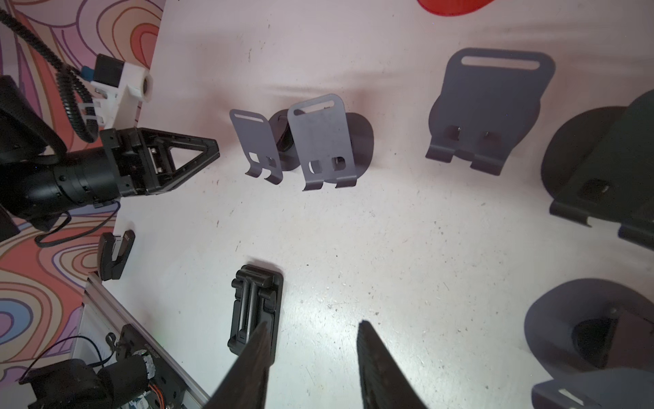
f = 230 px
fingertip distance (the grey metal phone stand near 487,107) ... 7.4 inches
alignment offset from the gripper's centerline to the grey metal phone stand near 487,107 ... 5.0 inches right, 2.8 inches up
